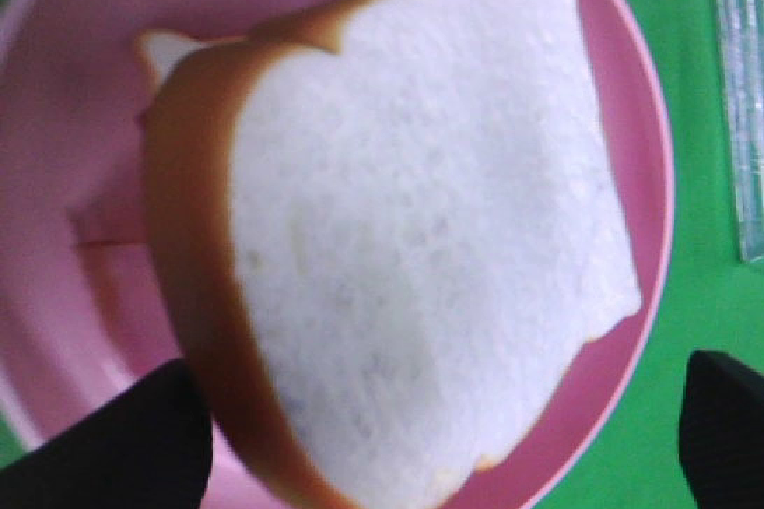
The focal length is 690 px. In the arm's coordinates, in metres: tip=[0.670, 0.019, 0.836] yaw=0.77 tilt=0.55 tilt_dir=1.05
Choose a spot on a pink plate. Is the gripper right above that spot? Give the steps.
Pink plate: pixel (81, 316)
Where the gripper would land: (274, 270)
Error right in the picture ≈ -0.049 m
Error up in the picture ≈ -0.004 m
Picture right, in the arm's axes = (cos(yaw), sin(yaw)) = (cos(0.77), sin(0.77)) = (0.718, 0.696)
Picture up, in the arm's axes = (-sin(yaw), cos(yaw)) = (-0.696, 0.718)
Move = error right × picture right + error up × picture up = -0.049 × (0.718, 0.696) + (-0.004) × (-0.696, 0.718) = (-0.032, -0.037) m
Target = tip + move = (0.670, 0.019) + (-0.032, -0.037) = (0.638, -0.018) m
Length of the move = √((-0.032)² + (-0.037)²) = 0.049 m
Lined up (within 0.02 m)? 0.049 ≥ 0.02, so no
